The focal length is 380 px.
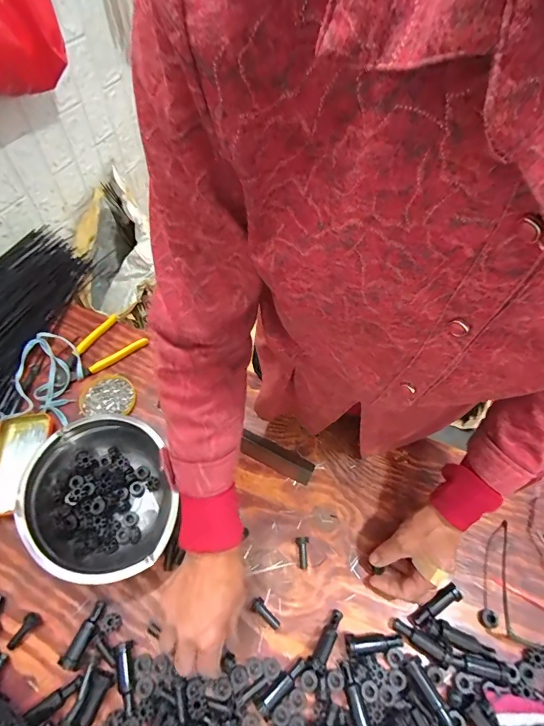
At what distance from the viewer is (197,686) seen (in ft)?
1.373

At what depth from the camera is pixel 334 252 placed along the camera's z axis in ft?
0.656

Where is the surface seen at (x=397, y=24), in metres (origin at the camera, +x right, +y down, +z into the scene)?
(0.043, -0.115, 0.128)

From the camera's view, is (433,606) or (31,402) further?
(31,402)

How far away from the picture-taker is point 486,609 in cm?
47.0

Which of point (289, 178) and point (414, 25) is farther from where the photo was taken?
point (289, 178)

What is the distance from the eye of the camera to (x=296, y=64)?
0.153 metres

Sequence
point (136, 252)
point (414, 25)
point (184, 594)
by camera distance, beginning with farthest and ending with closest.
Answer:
point (136, 252)
point (184, 594)
point (414, 25)

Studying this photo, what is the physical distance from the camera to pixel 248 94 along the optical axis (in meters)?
0.157

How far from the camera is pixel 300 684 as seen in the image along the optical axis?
424 millimetres

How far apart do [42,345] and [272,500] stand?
0.476 metres

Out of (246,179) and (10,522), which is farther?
(10,522)

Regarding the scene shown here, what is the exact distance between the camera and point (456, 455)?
58.9cm

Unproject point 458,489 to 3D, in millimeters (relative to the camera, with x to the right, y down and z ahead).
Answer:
(212, 144, 428)

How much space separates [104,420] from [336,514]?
0.358m

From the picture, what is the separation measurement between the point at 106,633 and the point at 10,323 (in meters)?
0.528

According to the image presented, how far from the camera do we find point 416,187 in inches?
6.61

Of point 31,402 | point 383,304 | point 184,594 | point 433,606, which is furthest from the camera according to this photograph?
point 31,402

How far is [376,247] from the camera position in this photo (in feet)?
0.627

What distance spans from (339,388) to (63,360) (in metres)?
0.510

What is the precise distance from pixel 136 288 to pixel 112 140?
45.2 centimetres

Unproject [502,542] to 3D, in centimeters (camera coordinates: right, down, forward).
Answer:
(31.8, 24.8, 51.7)

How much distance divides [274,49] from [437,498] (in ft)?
1.453
